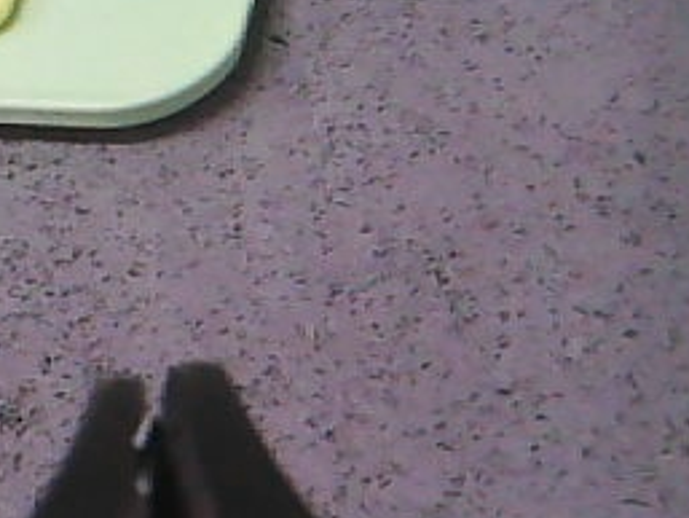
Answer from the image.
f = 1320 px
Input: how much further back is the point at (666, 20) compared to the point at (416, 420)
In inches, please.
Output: 3
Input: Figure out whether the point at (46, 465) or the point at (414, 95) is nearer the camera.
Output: point at (46, 465)
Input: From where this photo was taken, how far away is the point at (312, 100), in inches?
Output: 14
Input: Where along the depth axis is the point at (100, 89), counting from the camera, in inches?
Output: 14
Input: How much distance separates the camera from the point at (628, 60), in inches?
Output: 14
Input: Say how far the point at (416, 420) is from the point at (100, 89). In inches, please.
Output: 5
